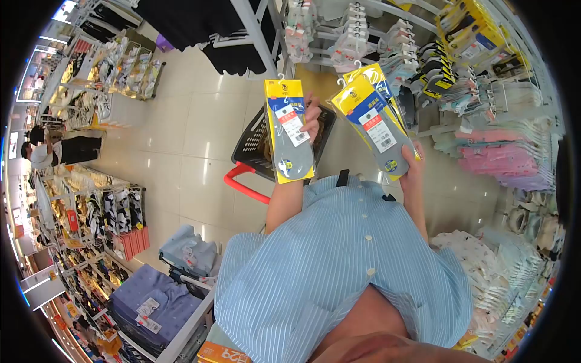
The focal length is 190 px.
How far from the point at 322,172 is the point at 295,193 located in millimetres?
1026

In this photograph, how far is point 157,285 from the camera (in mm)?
504

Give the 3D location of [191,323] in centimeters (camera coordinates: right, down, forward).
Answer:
(-30.0, 44.5, 39.5)

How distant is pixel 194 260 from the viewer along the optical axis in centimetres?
79.1

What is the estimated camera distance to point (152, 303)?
41.6 centimetres

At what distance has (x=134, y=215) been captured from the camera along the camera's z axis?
5.057 ft

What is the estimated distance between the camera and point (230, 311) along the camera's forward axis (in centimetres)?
19.4

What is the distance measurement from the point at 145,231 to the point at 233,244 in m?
2.124

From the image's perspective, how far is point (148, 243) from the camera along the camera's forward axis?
65.92 inches

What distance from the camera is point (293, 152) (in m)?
0.410

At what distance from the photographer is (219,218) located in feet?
5.565

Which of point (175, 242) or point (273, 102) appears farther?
point (175, 242)

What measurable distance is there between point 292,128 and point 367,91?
18.7 centimetres

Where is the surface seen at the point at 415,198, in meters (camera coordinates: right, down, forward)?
(0.294, 0.039, 0.353)

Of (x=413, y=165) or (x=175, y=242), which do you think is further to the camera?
(x=175, y=242)

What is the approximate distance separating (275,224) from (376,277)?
0.286 m

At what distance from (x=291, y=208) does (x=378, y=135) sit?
26.0cm

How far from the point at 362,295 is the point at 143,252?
2376mm

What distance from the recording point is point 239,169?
0.807 metres

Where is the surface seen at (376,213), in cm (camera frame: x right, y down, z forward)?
(18.4, 6.6, 35.0)
